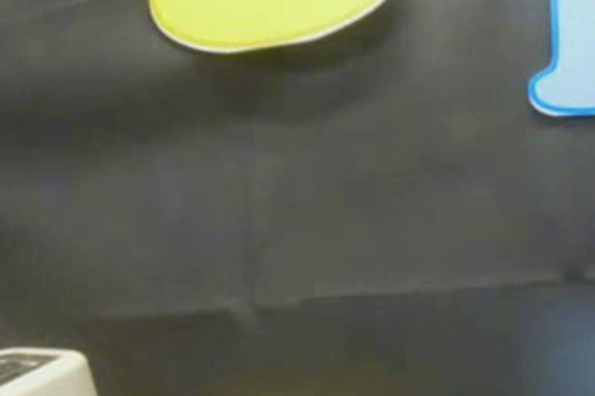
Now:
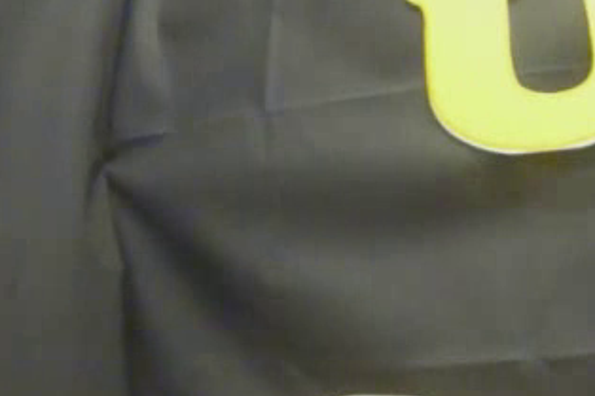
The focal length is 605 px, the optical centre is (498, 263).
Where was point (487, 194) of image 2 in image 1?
[207, 107]
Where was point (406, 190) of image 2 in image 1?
[113, 103]
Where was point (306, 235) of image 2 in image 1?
[8, 165]
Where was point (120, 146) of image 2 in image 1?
out of view
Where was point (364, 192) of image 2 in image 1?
[66, 110]
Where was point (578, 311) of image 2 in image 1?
[296, 253]
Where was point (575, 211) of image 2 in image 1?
[295, 124]
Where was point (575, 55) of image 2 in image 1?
out of view
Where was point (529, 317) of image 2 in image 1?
[237, 260]
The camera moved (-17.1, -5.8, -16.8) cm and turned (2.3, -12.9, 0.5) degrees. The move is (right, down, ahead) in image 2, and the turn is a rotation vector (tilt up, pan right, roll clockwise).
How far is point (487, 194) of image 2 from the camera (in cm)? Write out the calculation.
Same point in image 1: (207, 107)
Lens distortion: too large to triangulate
Depth: about 78.8 cm
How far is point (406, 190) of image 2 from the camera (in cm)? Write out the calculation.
Same point in image 1: (113, 103)
Lens distortion: too large to triangulate
Depth: about 79.7 cm
